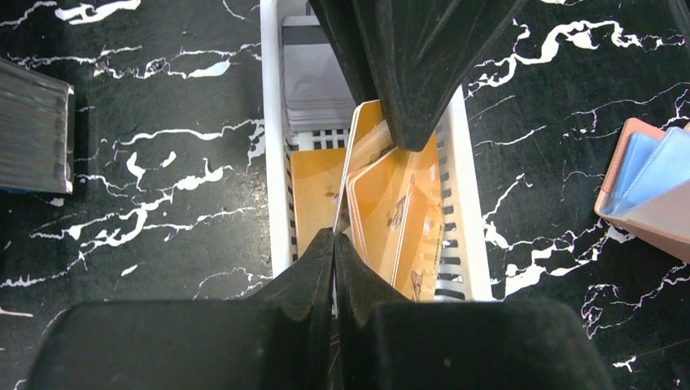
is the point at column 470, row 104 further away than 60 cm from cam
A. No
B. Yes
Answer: A
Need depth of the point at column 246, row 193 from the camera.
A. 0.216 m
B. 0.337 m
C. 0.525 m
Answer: A
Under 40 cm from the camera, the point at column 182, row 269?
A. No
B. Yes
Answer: B
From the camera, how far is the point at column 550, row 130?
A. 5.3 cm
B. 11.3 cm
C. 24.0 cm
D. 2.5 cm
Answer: C
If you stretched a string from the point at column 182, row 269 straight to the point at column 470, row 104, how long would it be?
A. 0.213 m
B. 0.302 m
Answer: A
